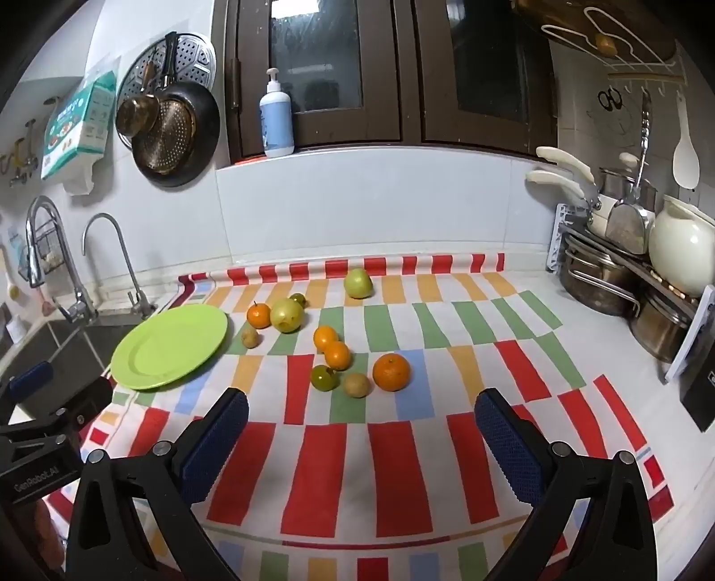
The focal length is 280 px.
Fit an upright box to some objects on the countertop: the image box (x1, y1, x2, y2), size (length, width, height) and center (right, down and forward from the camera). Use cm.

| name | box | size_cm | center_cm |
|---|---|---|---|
| orange fruit | [372, 353, 411, 392] | [3.9, 2.6, 3.2] | [3.6, 9.1, 28.4] |
| small green fruit | [311, 365, 337, 392] | [2.8, 1.7, 2.3] | [-3.6, 9.9, 28.8] |

